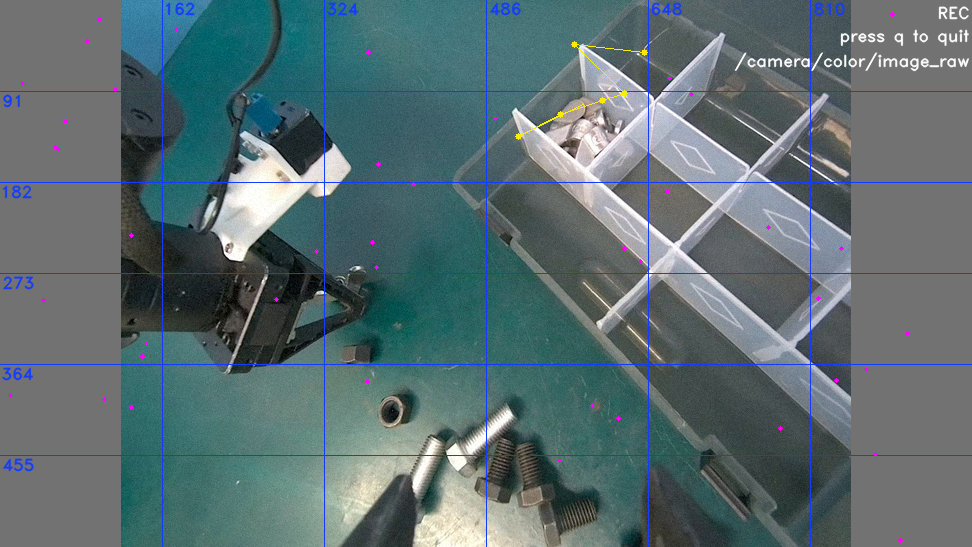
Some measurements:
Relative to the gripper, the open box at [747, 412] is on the right.
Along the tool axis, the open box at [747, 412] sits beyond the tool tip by 117 mm.
